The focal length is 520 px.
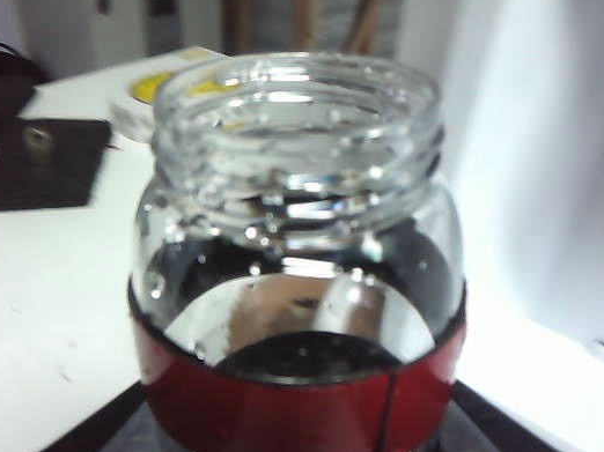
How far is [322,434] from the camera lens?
7.2 centimetres

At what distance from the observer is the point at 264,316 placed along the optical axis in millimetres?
80

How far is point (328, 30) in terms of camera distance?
1.76 m

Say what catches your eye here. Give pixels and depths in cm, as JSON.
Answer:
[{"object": "bottle", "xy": [300, 349], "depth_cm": 7.4}]

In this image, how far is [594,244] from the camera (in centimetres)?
18.5

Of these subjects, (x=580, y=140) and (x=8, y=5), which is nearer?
(x=580, y=140)

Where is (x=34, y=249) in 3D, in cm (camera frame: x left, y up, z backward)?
(14.4, -1.2, -28.0)

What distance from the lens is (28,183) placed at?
12.26 inches

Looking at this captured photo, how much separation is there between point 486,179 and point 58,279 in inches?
8.14

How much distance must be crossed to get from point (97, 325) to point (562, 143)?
198 mm

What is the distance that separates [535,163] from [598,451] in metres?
0.10

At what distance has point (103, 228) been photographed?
299mm

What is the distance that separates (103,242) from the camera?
0.944ft

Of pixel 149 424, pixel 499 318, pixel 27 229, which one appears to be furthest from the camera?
pixel 27 229

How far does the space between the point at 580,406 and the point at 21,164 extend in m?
0.33

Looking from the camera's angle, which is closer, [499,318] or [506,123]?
[506,123]

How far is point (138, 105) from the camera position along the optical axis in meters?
0.39

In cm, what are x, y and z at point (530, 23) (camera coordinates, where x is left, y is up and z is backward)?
(-5.6, 5.0, -13.4)
